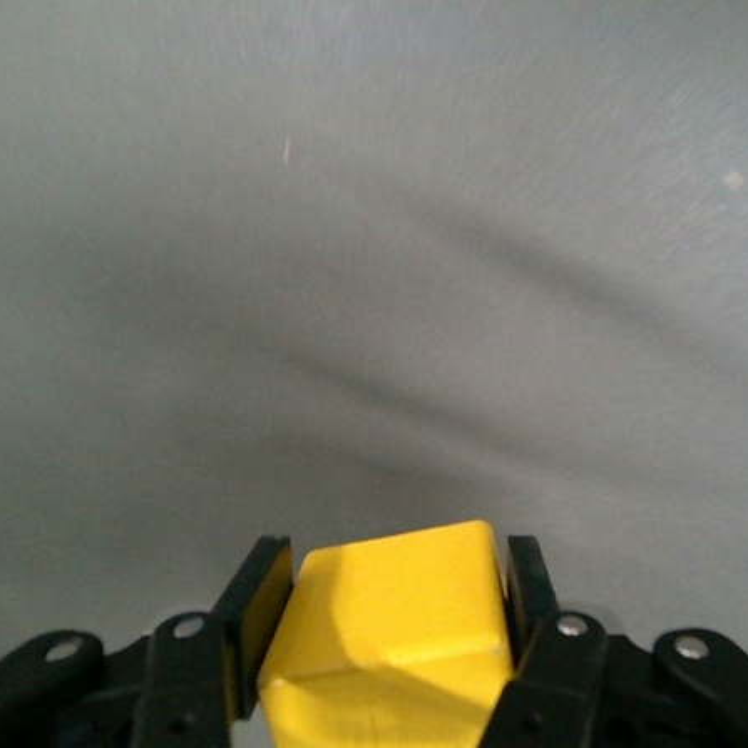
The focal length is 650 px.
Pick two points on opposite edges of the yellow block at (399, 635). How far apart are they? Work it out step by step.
True span: about 4.7 cm
Opposite edges: (275, 635), (506, 635)
Span in pixels = 506 - 275 = 231 px
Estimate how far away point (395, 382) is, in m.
0.200
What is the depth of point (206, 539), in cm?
21.5
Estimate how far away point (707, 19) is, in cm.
17.5
